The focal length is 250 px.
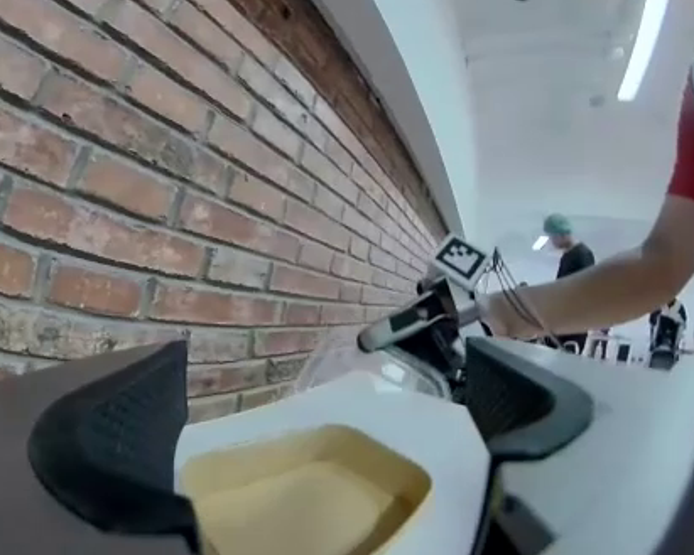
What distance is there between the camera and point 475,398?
0.10 metres

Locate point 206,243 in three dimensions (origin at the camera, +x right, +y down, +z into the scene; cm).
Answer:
(-19.0, -4.0, 31.5)

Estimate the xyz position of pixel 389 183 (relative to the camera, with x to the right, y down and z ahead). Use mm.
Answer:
(144, -309, 801)

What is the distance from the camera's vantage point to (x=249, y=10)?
0.812ft

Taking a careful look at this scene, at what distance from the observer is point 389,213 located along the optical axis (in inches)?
33.08

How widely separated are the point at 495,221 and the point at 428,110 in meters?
2.83

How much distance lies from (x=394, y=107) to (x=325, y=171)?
336mm

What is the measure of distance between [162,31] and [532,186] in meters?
3.67

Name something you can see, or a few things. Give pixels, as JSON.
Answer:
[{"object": "container", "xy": [292, 520]}]

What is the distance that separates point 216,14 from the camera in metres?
0.21

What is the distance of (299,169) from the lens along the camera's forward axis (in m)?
0.44

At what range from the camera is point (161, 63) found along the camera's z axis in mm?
188

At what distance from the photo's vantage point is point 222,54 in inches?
9.71

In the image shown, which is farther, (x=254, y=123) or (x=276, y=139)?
(x=276, y=139)

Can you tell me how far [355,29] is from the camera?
0.38m

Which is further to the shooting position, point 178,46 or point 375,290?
point 375,290

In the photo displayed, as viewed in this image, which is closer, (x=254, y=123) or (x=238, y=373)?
(x=254, y=123)

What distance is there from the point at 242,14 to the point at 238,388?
62.4 cm
